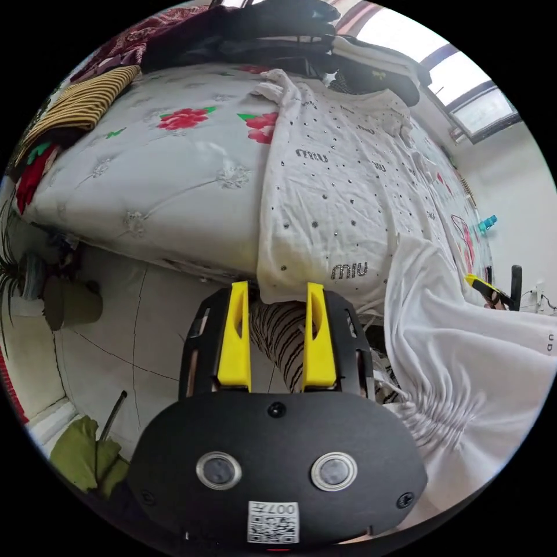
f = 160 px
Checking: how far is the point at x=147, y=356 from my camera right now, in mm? 723
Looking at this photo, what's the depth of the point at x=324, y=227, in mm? 161
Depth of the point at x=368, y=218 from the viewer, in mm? 179
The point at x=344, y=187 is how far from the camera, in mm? 179
